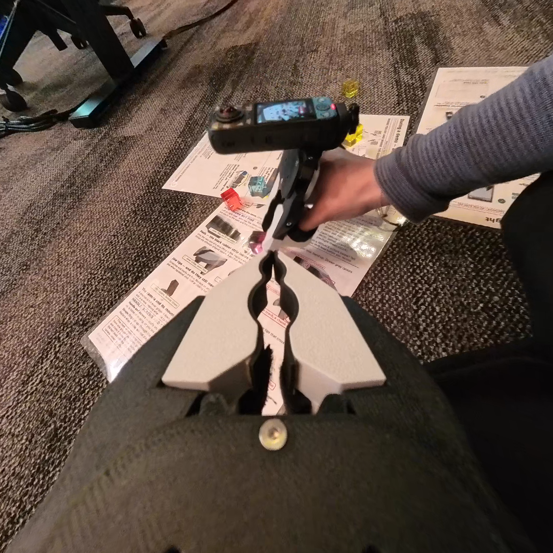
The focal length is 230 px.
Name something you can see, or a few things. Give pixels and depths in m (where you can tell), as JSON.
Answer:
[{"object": "metal binder ring", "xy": [389, 218]}, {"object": "caster wheel", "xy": [139, 25], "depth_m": 1.084}]

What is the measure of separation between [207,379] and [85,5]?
1116 mm

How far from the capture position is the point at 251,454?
4.7 cm

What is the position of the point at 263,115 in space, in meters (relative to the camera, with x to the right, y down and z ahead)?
(-0.011, -0.137, 0.196)

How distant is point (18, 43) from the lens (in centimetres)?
87.3

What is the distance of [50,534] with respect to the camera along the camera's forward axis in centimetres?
4.0

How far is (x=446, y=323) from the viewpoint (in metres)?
0.262

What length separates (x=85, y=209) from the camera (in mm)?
497

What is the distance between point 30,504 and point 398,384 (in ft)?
1.344

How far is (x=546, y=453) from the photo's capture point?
18.4cm

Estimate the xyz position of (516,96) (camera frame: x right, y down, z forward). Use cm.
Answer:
(17.1, -12.8, 16.5)

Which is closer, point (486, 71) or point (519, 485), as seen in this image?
point (519, 485)

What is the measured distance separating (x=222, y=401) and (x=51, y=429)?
377 mm

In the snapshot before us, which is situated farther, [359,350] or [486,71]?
[486,71]

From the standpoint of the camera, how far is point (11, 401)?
31.0 cm

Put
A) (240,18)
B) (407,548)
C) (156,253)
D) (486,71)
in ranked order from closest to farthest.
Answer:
1. (407,548)
2. (156,253)
3. (486,71)
4. (240,18)

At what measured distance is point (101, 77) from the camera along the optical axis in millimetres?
919

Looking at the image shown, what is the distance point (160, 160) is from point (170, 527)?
641 mm
